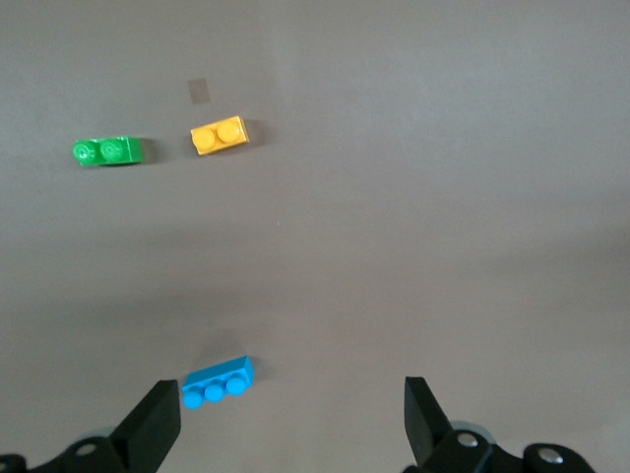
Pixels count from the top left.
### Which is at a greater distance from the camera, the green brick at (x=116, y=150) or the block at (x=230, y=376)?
block

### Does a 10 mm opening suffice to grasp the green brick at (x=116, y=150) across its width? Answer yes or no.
no

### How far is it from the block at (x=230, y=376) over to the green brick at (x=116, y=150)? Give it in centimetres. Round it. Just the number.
33

